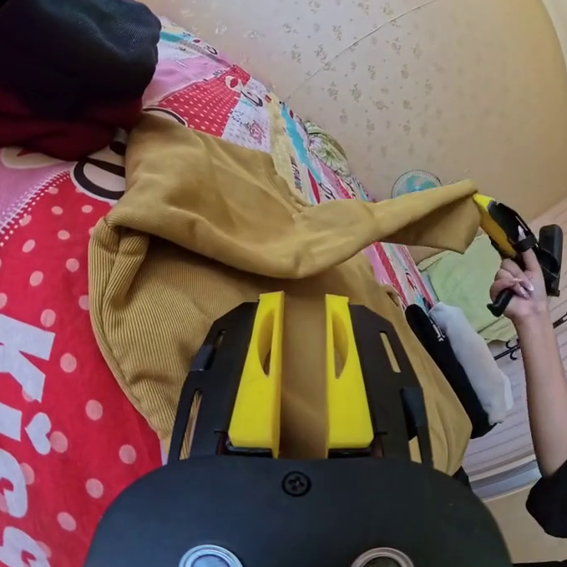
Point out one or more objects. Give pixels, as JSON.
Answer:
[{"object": "yellow long sleeve", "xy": [237, 225]}, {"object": "bedspread", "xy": [12, 342]}]

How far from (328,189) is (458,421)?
0.77 meters

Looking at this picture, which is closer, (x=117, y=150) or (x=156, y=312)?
(x=156, y=312)

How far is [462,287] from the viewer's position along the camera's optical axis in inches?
79.38

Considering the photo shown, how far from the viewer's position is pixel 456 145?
1.41 meters

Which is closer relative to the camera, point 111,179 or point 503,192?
point 111,179

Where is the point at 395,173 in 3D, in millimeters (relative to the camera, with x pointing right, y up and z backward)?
(878, 906, -1654)

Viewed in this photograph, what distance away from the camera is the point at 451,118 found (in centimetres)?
125.3

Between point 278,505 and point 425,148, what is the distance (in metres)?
2.13

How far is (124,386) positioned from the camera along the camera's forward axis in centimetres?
9.1

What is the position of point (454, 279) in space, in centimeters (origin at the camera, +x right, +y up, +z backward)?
(182.3, 7.5, -210.5)

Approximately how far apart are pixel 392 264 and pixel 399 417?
0.91 meters

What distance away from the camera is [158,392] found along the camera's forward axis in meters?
0.10

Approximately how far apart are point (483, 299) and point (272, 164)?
2506 millimetres

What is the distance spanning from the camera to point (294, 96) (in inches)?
48.86

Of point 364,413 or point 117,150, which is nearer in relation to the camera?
point 364,413

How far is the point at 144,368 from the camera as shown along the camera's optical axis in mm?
97

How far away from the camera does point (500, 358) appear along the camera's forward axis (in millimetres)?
1768
